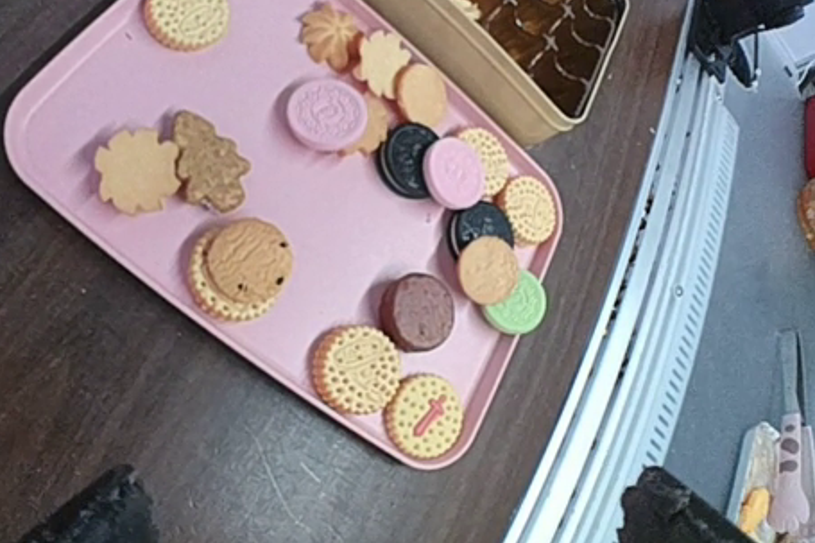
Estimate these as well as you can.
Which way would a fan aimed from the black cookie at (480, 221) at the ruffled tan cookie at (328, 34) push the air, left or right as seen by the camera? left
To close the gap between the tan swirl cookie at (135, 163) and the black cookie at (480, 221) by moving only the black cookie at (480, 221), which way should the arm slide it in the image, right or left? left
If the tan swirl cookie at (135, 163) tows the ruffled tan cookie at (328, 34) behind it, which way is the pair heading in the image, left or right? left
